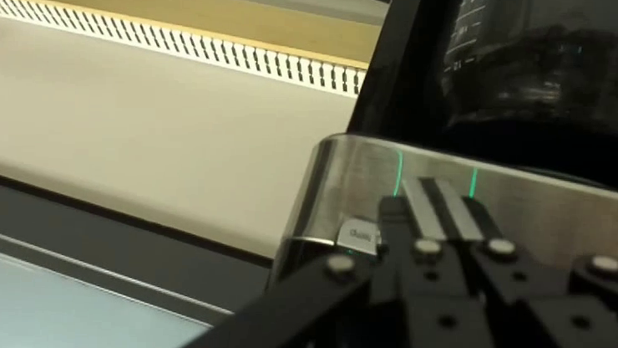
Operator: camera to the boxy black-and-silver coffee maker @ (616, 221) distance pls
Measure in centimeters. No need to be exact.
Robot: 20
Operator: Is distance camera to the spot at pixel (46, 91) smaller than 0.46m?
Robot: No.
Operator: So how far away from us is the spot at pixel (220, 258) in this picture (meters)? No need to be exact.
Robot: 0.68
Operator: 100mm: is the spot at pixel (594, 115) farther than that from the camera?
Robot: Yes.
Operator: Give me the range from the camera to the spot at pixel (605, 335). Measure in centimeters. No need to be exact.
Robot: 10
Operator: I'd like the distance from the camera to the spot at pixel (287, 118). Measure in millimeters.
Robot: 721
